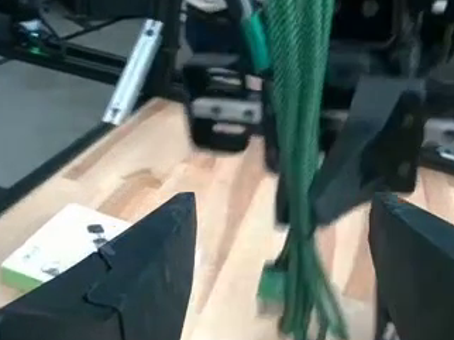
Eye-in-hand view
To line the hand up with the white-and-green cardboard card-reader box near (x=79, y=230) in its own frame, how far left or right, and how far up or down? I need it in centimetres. 14.2 left, 13.7 down
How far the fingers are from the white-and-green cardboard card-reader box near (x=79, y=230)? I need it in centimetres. 28.9
